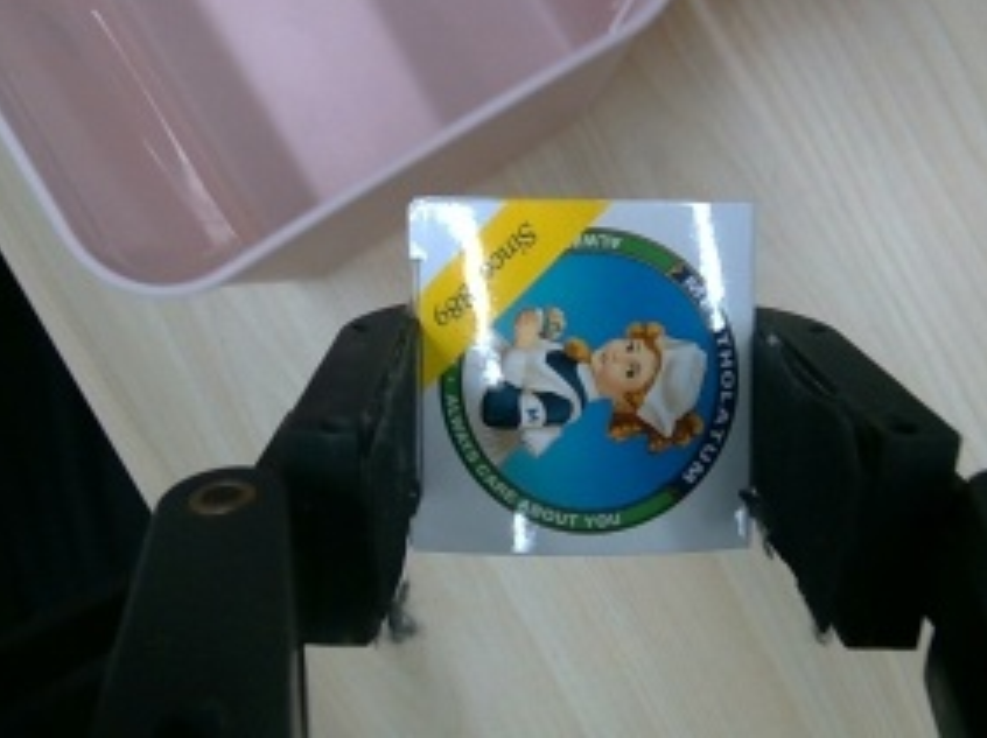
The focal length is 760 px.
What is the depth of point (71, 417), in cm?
34.7
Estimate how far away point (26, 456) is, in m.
0.344
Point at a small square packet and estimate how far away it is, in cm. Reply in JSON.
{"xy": [582, 292], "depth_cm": 9.8}
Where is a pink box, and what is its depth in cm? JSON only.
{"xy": [253, 64], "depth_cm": 29.0}
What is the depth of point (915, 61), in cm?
29.6
